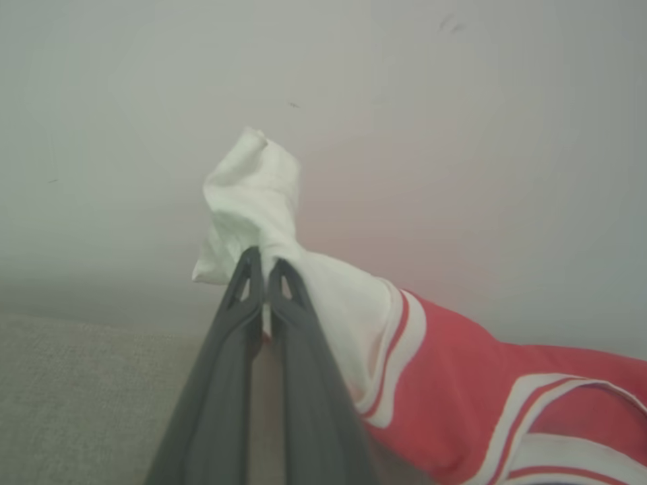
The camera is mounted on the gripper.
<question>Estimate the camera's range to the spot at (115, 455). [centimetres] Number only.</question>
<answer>17.0</answer>
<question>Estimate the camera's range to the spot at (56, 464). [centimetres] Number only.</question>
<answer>15.5</answer>
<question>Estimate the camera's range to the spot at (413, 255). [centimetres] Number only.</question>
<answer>39.3</answer>
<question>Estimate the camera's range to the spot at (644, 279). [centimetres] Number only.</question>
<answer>47.6</answer>
